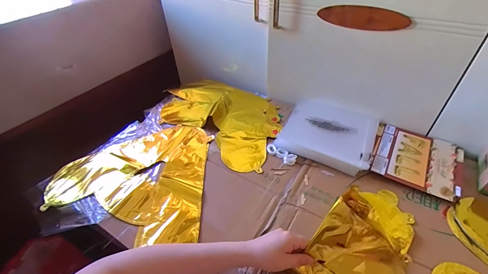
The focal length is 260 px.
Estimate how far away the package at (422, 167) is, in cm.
60.4
